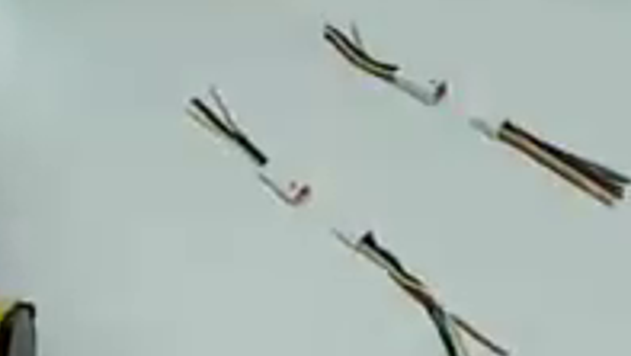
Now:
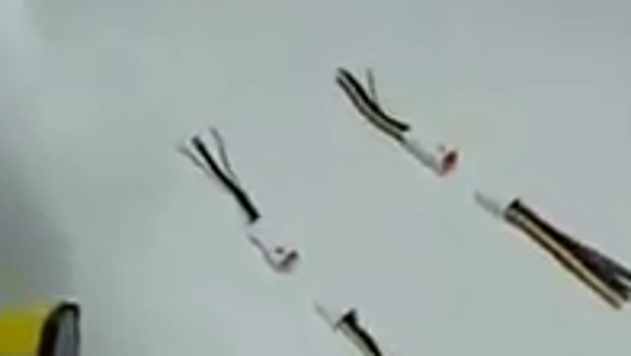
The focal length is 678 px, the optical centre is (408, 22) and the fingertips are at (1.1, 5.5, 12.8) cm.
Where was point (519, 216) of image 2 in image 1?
[511, 135]
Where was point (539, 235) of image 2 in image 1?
[532, 150]
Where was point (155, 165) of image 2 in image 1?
[159, 126]
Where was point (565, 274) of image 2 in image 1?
[559, 181]
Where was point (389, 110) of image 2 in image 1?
[375, 55]
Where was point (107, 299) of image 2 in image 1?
[126, 251]
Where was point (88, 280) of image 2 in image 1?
[105, 236]
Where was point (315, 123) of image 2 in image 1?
[308, 74]
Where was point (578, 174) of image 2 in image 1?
[567, 94]
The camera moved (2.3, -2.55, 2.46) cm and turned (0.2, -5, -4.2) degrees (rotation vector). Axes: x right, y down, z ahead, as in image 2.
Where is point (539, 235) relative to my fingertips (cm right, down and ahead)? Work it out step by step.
In image 1: (532, 150)
Lens distortion: too large to triangulate
Depth by eye ~ 27.3 cm
Right of the camera ~ 5.6 cm
Down from the camera ~ 9.0 cm
Offset = (right, down, depth) - fingertips = (5.6, 9.0, 27.3) - (1.1, 5.5, 12.8) = (4.5, 3.5, 14.5) cm
Between the fingers? no
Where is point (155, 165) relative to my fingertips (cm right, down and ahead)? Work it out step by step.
In image 1: (159, 126)
Lens distortion: noticeable, but triangulation still works here
Corrected for the turn = (159, 126) rotated by (-0.2, 5, 4.2) degrees = (217, 110)
Disparity in x = 217 - 155 = 62 px
Pixels from centre = 217 - 408 = -191 px
Depth = (focal length * move right - pixels from centre * move ahead) / disparity = (678 * 2.3 - (-191) * 2.46) / 62 = (1559.4 - (-469.86)) / 62 = 2029.26 / 62 = 32.7 cm
Right of the camera ~ -13.0 cm
Down from the camera ~ 7.3 cm
Offset = (right, down, depth) - fingertips = (-13.0, 7.3, 32.7) - (1.1, 5.5, 12.8) = (-14.1, 1.8, 19.9) cm
Between the fingers? no
